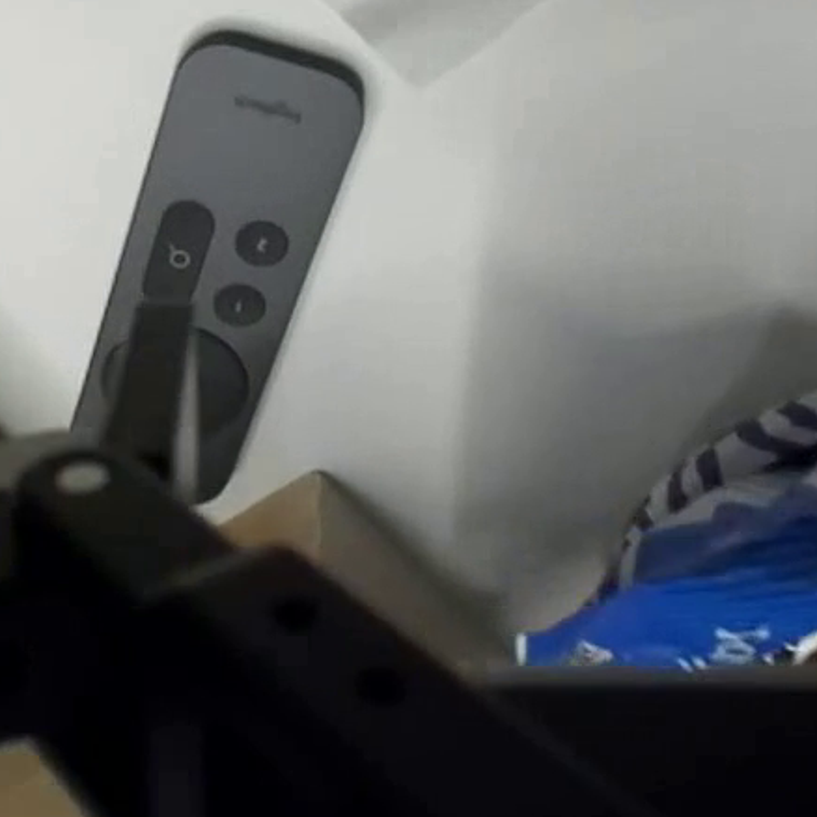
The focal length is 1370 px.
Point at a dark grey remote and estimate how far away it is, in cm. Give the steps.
Position in the image: (260, 125)
Edges: (131, 231), (299, 291)
Size in the image = √((299 - 131)² + (291 - 231)²) = 178 px
Real size ≈ 4.6 cm
Depth = focal length × real size / size in the image = 1370 × 4.6 / 178 = 35.4 cm
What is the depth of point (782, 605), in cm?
28.7
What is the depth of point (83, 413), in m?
0.377
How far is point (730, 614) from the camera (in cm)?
28.8
